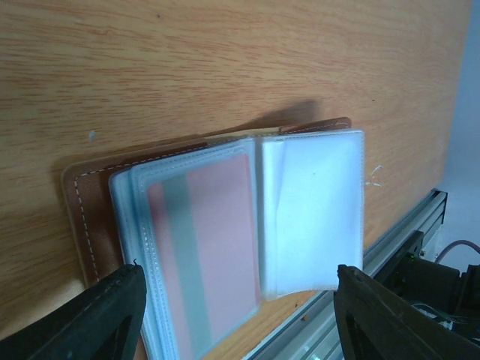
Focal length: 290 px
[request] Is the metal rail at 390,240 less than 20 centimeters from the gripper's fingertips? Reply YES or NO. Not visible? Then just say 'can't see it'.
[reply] NO
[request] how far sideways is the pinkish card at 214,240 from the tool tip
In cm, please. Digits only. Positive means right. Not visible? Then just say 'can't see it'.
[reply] -1.1
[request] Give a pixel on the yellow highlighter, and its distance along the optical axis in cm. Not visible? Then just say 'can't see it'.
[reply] can't see it
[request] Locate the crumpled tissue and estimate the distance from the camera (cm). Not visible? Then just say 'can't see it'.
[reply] can't see it
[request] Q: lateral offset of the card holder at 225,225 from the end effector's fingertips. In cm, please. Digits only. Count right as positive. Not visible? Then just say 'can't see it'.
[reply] -0.7
